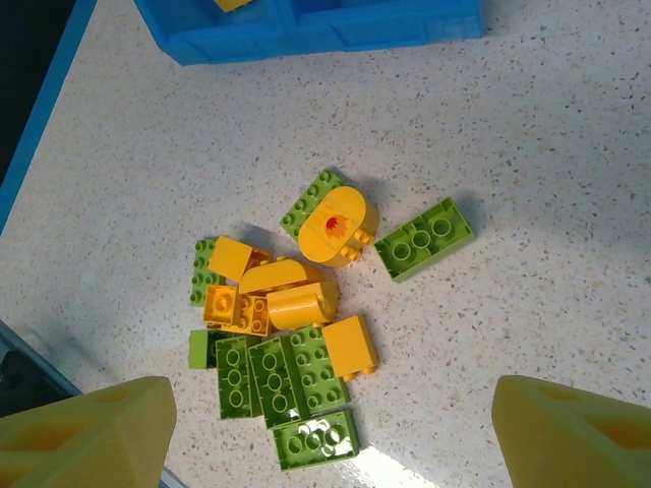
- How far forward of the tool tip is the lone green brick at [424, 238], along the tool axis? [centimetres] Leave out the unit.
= 18.8
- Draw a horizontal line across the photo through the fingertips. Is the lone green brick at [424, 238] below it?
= No
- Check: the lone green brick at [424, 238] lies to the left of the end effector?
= No
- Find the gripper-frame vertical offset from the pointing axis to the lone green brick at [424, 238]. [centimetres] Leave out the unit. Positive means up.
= -4.6
